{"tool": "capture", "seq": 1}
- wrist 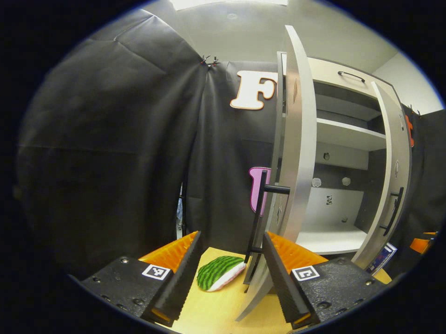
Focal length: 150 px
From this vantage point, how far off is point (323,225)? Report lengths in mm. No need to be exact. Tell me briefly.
Depth: 522 millimetres.
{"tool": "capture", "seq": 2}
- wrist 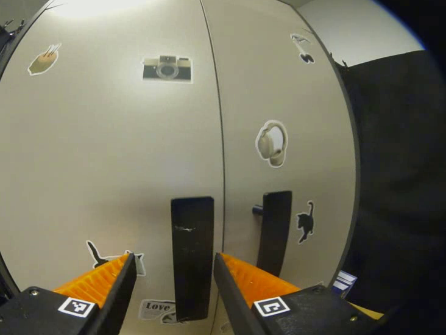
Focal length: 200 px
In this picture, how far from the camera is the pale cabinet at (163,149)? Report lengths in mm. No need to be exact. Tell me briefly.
About 135 millimetres from the camera.
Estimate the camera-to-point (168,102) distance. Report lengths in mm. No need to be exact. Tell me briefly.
The camera is 139 millimetres from point (168,102).
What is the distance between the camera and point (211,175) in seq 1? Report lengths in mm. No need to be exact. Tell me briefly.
About 697 millimetres.
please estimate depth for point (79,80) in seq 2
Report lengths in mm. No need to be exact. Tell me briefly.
The camera is 113 millimetres from point (79,80) in seq 2.
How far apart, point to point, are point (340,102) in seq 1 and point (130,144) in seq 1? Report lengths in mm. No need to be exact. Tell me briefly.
Approximately 756 millimetres.
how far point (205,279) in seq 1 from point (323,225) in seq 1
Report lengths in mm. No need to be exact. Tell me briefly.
599 millimetres or so.
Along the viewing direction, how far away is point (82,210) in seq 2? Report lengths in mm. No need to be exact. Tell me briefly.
Point (82,210) in seq 2 sits about 111 millimetres away.
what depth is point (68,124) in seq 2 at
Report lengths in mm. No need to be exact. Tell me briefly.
About 110 millimetres from the camera.
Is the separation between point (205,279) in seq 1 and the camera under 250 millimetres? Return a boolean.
False
